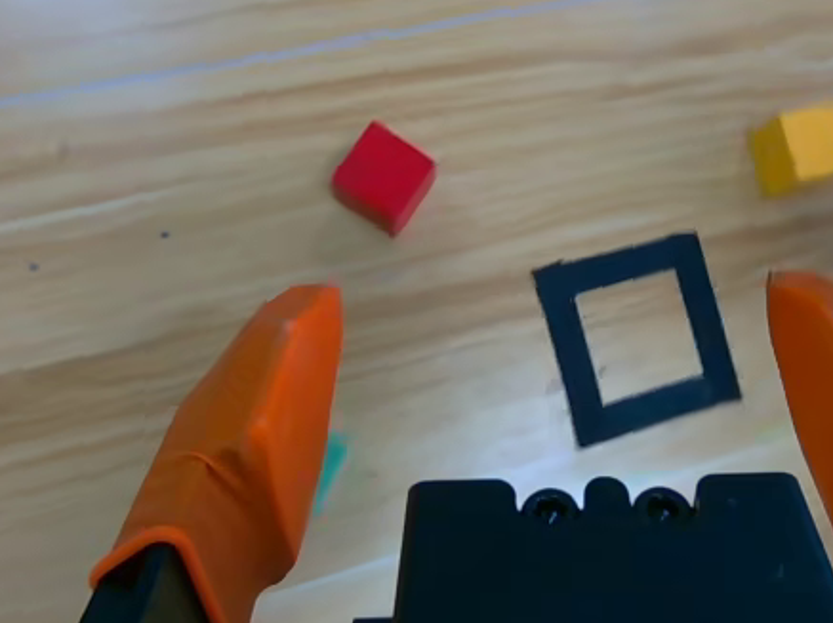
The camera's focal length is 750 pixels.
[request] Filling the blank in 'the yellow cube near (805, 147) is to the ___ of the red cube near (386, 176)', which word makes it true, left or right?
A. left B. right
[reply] B
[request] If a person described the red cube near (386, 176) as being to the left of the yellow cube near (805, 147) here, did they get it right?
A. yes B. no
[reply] A
